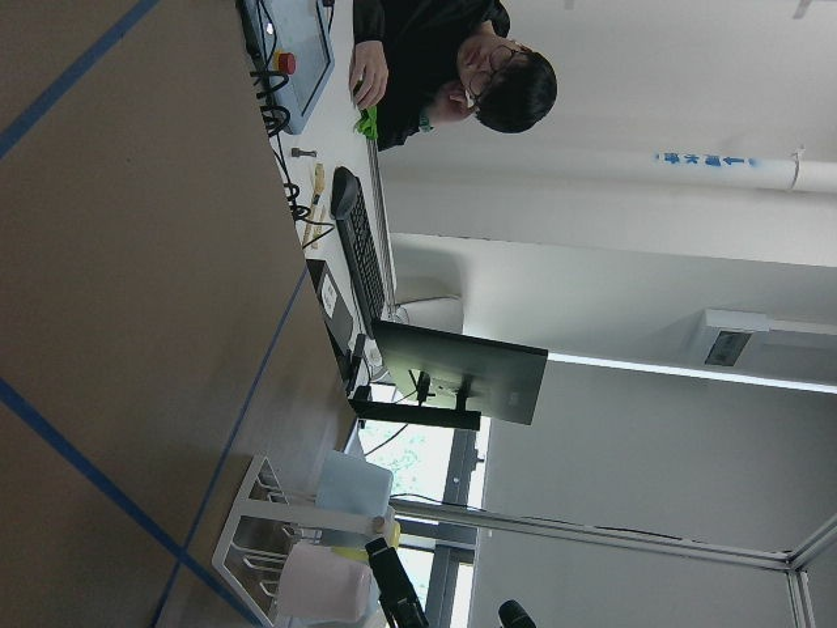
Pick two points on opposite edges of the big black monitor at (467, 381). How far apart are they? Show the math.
True size ≈ 31.3 cm
Edges: (386, 367), (538, 394)
Size in the image = sqrt((538 - 386)^2 + (394 - 367)^2) = 154 px
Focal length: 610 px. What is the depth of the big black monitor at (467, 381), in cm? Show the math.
Depth = focal length * true size / size in the image = 610 * 31.3 / 154 = 124.0 cm
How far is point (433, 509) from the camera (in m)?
1.38
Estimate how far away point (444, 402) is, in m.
1.39
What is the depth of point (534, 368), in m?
1.09
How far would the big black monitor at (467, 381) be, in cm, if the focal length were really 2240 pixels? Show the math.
Depth = focal length * true size / size in the image = 2240 * 31.3 / 154 = 455.3 cm
